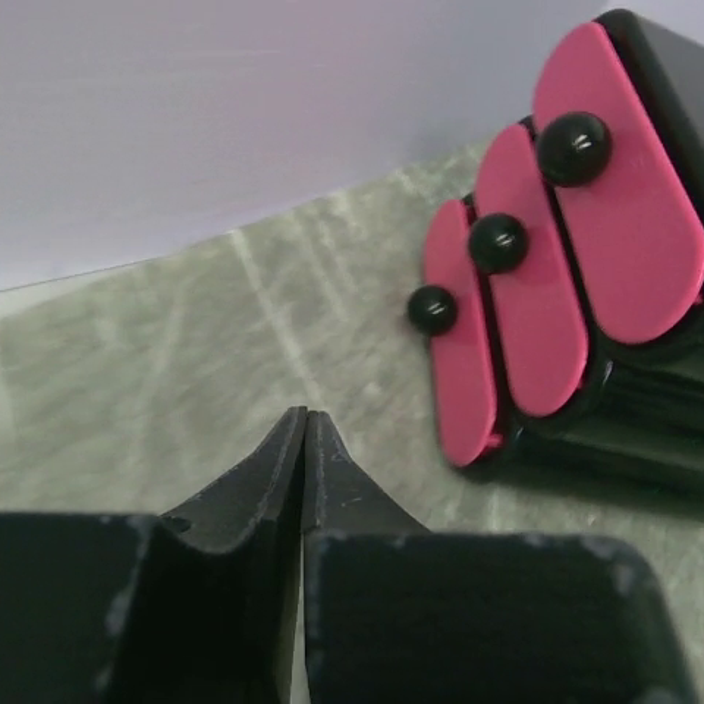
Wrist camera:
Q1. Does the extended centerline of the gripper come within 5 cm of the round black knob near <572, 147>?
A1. No

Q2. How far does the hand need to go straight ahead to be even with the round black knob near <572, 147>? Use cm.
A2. That'd be 13 cm.

